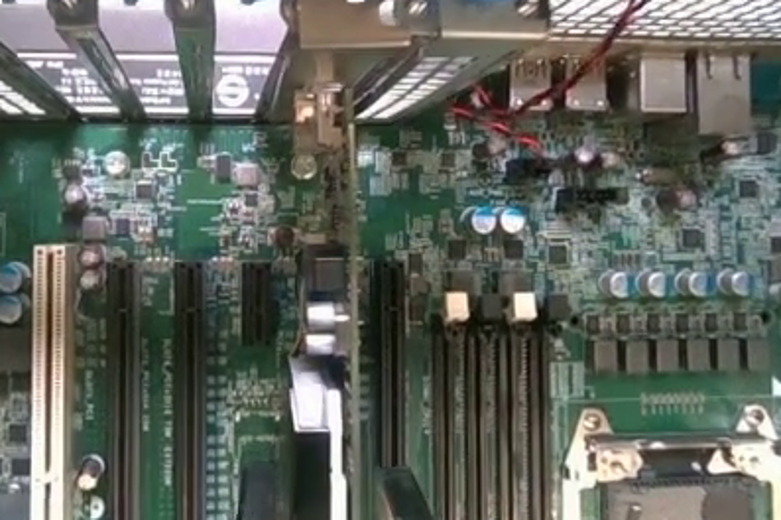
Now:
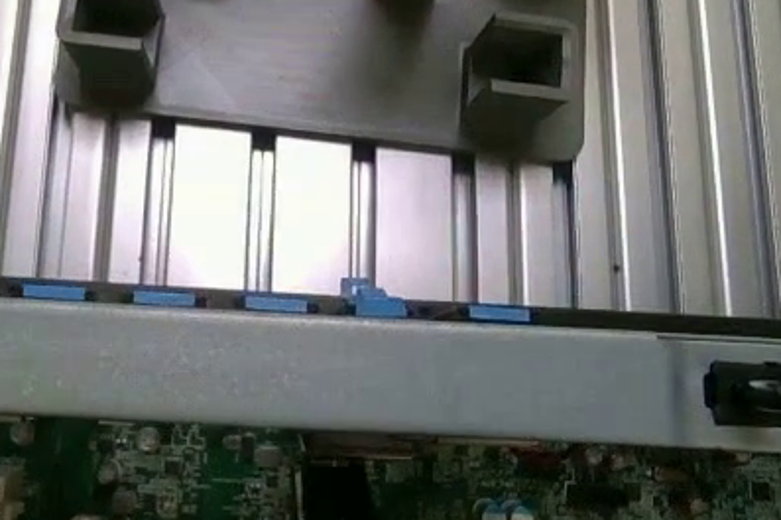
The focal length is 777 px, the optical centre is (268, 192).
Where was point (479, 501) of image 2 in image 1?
[467, 209]
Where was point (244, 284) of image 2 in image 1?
hidden
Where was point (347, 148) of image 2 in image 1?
out of view
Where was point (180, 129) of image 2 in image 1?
out of view
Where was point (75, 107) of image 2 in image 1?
out of view
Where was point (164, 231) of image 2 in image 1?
out of view
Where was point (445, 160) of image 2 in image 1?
out of view
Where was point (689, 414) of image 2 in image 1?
out of view
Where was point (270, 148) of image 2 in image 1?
out of view
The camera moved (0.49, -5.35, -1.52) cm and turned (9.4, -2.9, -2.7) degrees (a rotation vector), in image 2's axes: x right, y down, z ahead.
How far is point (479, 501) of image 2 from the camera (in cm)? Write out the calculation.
Same point in image 1: (467, 209)
Lens distortion: small
Corrected for the turn = (467, 209) rotated by (-9.4, 2.9, 2.7) degrees = (510, 350)
Disparity in y = 350 - 501 = -151 px
Pixels from centre = 350 - 192 = 158 px
Depth = (focal length × move down - pixels from centre × move ahead) / disparity = (777 × (-5.35) - 158 × (-1.52)) / (-151) = (-4156.95 - (-240.16)) / (-151) = -3916.79 / (-151) = 25.9 cm
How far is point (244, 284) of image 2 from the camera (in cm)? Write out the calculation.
Same point in image 1: hidden, so can't triangulate
Estimated depth ≈ 29.2 cm
